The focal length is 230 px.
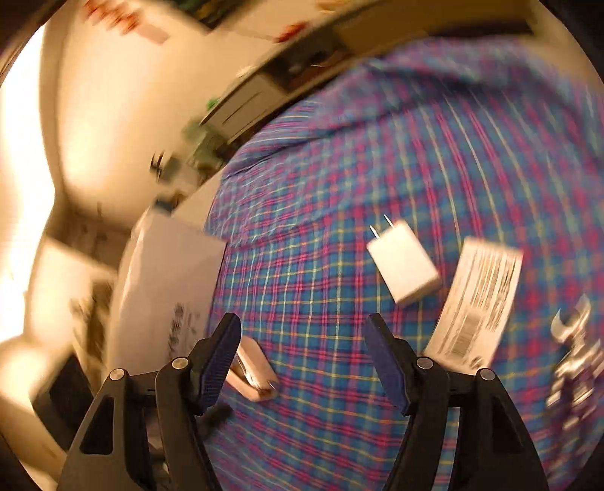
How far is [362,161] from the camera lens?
20.1 centimetres

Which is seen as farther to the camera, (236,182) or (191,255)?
(236,182)

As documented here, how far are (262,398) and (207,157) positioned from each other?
2.02 m

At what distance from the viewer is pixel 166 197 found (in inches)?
114.93

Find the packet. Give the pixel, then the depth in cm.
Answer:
(476, 302), 9.4 cm

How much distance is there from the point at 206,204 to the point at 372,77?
39.4 cm

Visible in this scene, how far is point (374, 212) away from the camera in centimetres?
17.4

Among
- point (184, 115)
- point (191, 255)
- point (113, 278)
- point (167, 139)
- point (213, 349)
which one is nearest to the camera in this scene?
point (213, 349)

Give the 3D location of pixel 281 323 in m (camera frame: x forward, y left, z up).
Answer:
(0.198, 0.018, -0.059)

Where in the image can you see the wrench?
[574,340]

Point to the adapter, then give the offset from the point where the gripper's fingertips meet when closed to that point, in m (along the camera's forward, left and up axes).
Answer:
[404, 263], offset (-0.004, -0.058, 0.033)

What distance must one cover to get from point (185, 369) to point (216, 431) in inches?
8.64

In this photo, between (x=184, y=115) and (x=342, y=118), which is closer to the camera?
(x=342, y=118)

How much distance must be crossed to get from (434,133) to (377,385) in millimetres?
201

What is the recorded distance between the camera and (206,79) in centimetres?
129.2

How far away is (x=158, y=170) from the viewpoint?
199.8 cm

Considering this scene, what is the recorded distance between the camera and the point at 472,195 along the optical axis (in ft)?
0.41

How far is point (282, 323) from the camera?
0.20 m

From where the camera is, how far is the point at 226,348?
0.09 metres

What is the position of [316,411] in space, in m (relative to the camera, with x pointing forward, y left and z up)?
(0.144, -0.011, -0.115)
